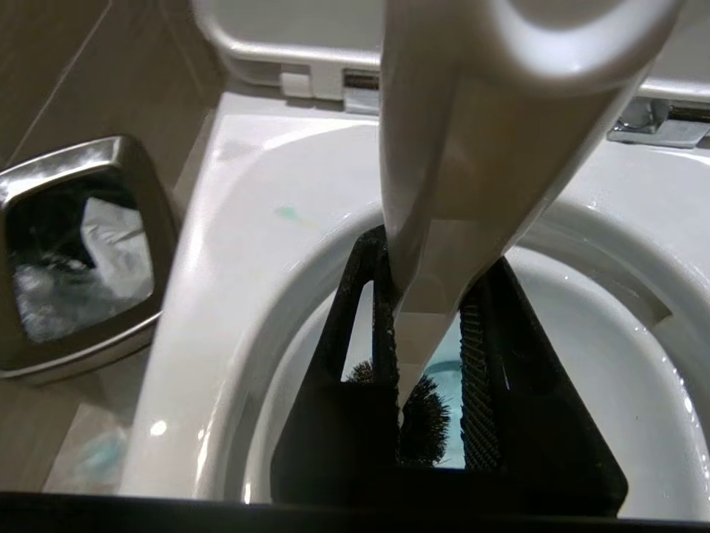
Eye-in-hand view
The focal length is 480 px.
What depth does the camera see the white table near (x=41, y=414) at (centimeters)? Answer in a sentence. This photo doesn't show any white table.
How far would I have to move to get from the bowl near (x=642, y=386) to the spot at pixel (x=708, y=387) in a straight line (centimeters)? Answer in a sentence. A straight line from the bowl near (x=642, y=386) to the spot at pixel (x=708, y=387) would be 3.7cm long.
